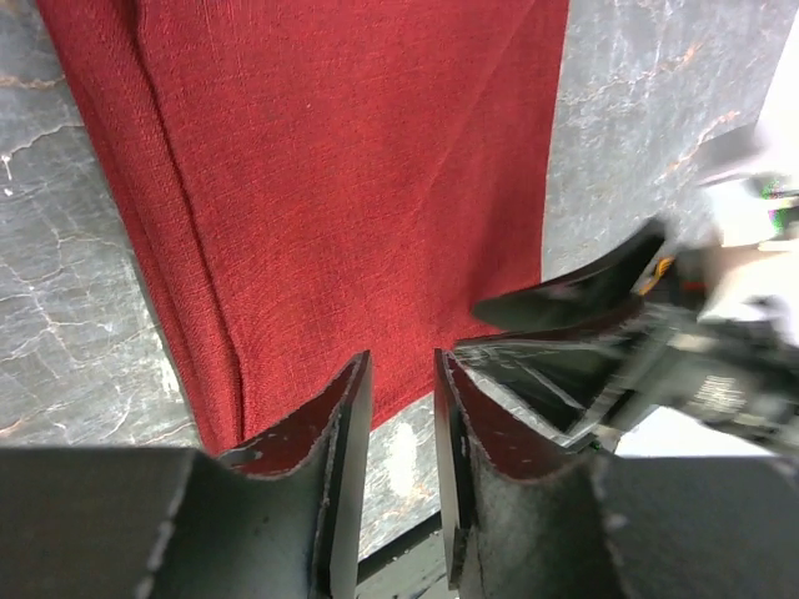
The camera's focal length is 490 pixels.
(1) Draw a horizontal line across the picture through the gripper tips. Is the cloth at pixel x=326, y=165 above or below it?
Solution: above
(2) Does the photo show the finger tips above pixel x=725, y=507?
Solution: yes
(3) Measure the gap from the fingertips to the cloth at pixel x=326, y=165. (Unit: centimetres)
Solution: 10.3
